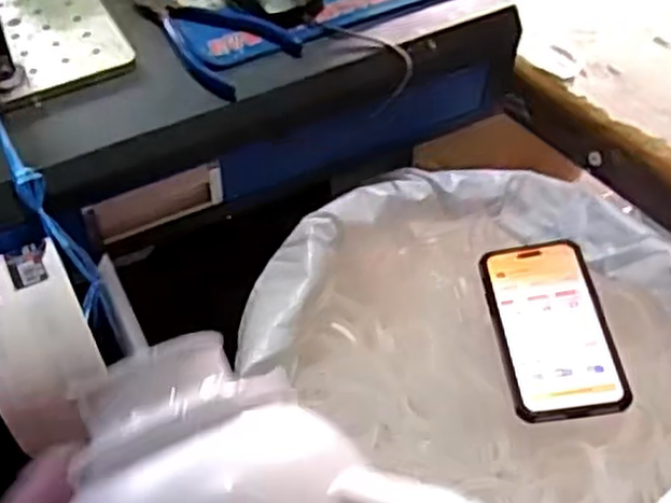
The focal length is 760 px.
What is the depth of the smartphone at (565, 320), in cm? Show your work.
Edge pixels: (531, 244), (578, 418)
Real size across the line of sight ≈ 14.4 cm
Size in the image = √((578 − 531)² + (418 − 244)²) = 180 px
Depth = focal length × real size / size in the image = 760 × 14.4 / 180 = 60.8 cm
